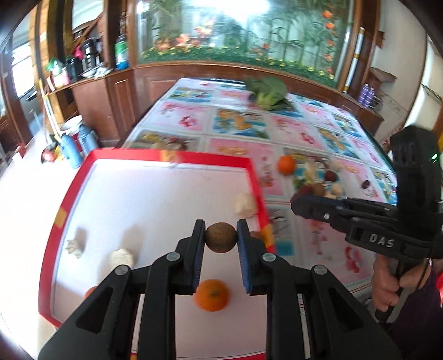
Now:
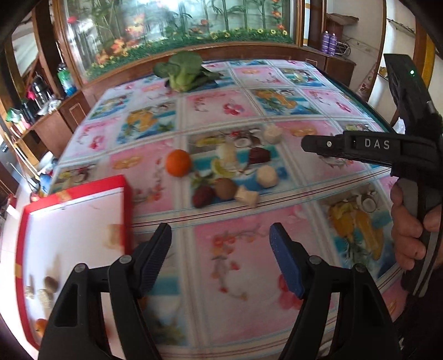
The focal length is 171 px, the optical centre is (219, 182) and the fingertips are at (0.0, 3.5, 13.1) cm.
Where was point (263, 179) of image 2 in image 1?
[336, 190]
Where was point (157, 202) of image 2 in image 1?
[270, 188]
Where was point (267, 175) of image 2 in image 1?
[339, 189]
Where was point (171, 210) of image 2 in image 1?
[282, 196]
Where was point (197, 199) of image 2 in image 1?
[302, 193]
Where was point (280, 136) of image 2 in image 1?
[340, 168]
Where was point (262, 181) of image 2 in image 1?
[335, 192]
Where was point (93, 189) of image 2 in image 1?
[213, 161]
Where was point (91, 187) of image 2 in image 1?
[211, 158]
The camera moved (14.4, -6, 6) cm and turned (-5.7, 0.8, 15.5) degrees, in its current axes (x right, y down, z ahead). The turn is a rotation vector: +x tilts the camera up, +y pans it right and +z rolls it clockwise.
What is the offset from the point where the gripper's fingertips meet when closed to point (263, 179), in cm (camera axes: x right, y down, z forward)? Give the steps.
Match in image 1: (336, 190)
Lens distortion: too large to triangulate
Depth by eye ≈ 18.7 cm
Right of the camera = (x − centre x) × depth / focal length = (263 − 219) × 18.7 / 171 = 4.8 cm
Down from the camera = (y − centre y) × depth / focal length = (179 − 182) × 18.7 / 171 = -0.3 cm
From the fingertips = (right, down, depth) − fingertips = (4.8, -0.3, 18.7) − (0.0, 3.5, 13.1) = (4.8, -3.8, 5.6) cm
If I closed now, would that point be between the fingertips? no
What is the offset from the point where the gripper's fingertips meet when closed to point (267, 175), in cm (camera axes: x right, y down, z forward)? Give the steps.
Match in image 1: (339, 189)
Lens distortion: too large to triangulate
Depth by eye ≈ 18.6 cm
Right of the camera ≈ 5.4 cm
Down from the camera ≈ -0.8 cm
From the fingertips = (right, down, depth) − fingertips = (5.4, -0.8, 18.6) − (0.0, 3.5, 13.1) = (5.4, -4.3, 5.5) cm
If I closed now, would that point be between the fingertips? no
